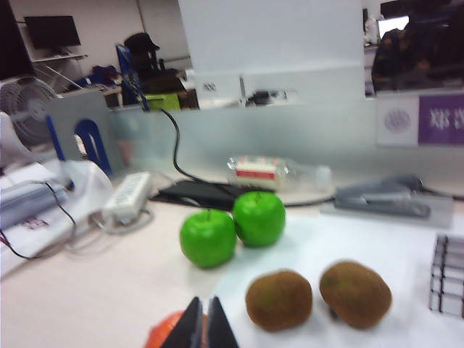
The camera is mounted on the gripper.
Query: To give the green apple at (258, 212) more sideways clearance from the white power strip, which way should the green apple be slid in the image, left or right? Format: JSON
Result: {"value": "right"}
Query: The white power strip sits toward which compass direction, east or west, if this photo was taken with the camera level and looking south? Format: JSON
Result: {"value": "east"}
